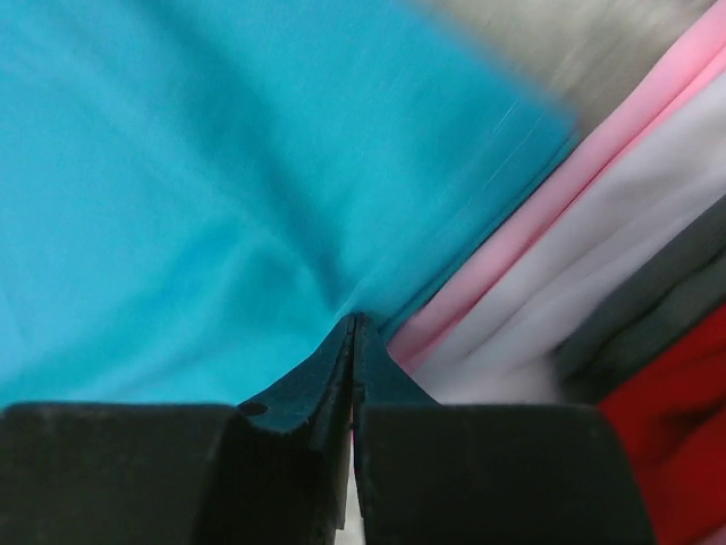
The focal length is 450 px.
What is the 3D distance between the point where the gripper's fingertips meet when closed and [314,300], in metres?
0.02

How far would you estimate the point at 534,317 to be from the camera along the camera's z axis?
0.402 ft

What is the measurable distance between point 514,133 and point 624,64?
3.6cm

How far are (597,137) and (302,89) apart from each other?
0.08 meters

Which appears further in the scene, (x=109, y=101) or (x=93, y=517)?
(x=109, y=101)

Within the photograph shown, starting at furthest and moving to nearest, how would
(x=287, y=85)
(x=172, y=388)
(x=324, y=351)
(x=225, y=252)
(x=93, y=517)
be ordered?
(x=172, y=388)
(x=225, y=252)
(x=287, y=85)
(x=324, y=351)
(x=93, y=517)

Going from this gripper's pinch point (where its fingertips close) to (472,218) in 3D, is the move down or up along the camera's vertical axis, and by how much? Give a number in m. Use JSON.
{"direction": "up", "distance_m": 0.033}

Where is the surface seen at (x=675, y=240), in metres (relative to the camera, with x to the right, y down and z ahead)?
(0.073, -0.007, 0.107)

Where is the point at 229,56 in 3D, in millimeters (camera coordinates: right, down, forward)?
(-40, -61, 126)

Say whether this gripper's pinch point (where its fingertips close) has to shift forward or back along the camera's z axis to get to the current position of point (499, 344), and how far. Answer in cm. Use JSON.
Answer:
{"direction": "back", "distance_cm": 2.3}

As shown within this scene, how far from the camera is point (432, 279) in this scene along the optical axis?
0.14m

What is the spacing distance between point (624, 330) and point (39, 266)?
0.20m

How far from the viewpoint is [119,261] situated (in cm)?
16.1

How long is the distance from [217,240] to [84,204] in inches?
1.90

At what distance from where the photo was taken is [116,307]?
169 millimetres

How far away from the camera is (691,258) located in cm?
10.4

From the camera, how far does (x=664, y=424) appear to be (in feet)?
0.31

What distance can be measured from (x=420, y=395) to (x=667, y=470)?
0.05 metres

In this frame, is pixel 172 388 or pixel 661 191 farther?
pixel 172 388

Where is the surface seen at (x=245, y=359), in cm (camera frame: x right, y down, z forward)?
(-4.9, 3.5, 17.4)

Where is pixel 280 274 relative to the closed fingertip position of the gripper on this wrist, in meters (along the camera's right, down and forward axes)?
(-0.026, -0.017, 0.003)

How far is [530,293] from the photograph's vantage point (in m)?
0.12

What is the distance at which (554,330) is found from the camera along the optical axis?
0.12 m

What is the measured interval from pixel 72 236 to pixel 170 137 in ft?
0.20

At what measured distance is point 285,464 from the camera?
0.159 feet

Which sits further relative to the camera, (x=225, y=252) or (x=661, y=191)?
(x=225, y=252)

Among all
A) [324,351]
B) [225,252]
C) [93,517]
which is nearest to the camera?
[93,517]
